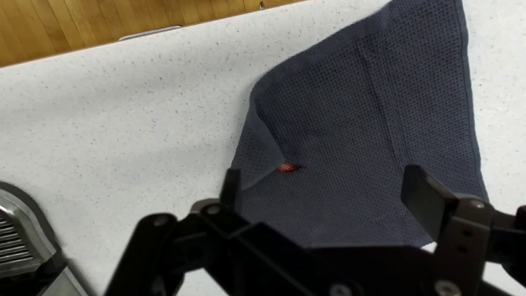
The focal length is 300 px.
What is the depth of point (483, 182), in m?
0.401
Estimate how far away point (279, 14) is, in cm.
31.6
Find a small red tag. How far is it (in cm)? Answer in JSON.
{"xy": [288, 167], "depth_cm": 39.3}
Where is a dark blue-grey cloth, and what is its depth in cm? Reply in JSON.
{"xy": [353, 123], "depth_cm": 36.5}
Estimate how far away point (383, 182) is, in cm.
39.9
